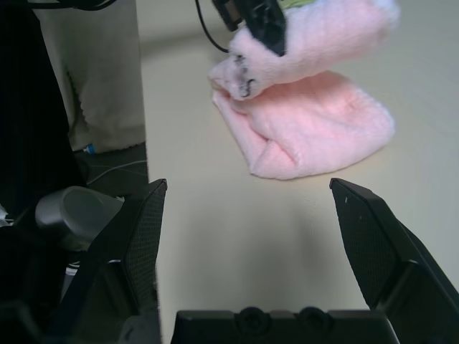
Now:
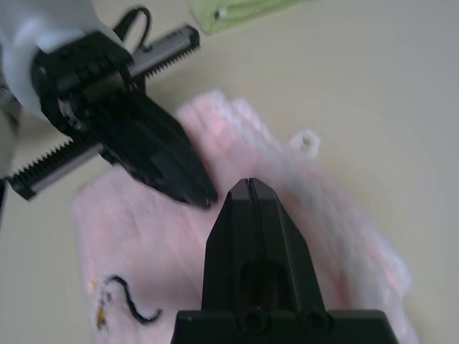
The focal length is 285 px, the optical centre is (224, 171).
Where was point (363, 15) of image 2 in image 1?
[395, 26]
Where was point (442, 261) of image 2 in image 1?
[411, 141]
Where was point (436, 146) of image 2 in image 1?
[422, 97]
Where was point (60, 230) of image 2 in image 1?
[189, 109]
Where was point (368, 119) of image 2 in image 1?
[386, 81]
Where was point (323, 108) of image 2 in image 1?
[359, 72]
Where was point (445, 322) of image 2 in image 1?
[406, 160]
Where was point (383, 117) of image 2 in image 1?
[395, 81]
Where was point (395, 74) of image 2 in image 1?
[408, 61]
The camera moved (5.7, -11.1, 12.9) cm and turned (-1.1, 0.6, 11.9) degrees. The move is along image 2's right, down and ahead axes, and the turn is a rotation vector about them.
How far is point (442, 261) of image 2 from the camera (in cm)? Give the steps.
In image 1: (411, 141)
Lens distortion: small
With the camera's turn undone = (411, 141) rotated by (1.1, -0.6, -11.9) degrees = (397, 98)
Shift in y = 98 − 261 = -163 px
Pixels from centre = 98 − 171 = -73 px
Depth = (focal length × move down − pixels from centre × move ahead) ÷ shift = (285 × (-11.1) − (-73) × 12.9) ÷ (-163) = (-3163.5 − (-941.7)) ÷ (-163) = -2221.8 ÷ (-163) = 13.6 cm
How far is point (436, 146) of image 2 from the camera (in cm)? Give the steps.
In image 1: (422, 97)
Lens distortion: small
With the camera's turn undone = (422, 97) rotated by (1.1, -0.6, -11.9) degrees = (399, 53)
Shift in y = 53 − 146 = -93 px
Pixels from centre = 53 − 171 = -118 px
Depth = (focal length × move down − pixels from centre × move ahead) ÷ shift = (285 × (-11.1) − (-118) × 12.9) ÷ (-93) = (-3163.5 − (-1522.2)) ÷ (-93) = -1641.3 ÷ (-93) = 17.6 cm
